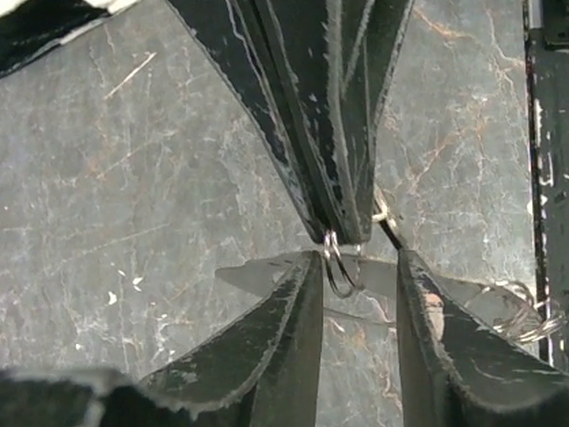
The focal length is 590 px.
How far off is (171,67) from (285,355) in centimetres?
55.2

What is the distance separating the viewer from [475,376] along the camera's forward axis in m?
0.075

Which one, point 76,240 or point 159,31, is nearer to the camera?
point 76,240

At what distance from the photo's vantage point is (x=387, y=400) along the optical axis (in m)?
0.430

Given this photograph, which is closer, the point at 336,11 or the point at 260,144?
the point at 336,11

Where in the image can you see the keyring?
(340, 268)

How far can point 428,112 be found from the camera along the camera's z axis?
1.667ft

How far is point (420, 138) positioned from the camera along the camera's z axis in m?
0.501

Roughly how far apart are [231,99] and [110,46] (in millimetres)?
160

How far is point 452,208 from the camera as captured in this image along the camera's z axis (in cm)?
46.9

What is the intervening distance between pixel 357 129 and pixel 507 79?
1.393 ft

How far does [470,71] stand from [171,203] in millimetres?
294

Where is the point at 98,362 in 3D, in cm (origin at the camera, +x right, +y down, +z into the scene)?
(-14.8, 12.0, 50.4)

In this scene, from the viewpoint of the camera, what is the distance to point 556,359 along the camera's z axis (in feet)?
1.329

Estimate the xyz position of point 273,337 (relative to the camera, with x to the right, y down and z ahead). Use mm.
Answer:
(-1, 20, 95)

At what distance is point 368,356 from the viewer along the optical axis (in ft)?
1.461

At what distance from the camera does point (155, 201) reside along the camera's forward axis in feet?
1.797

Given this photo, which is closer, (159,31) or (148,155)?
(148,155)
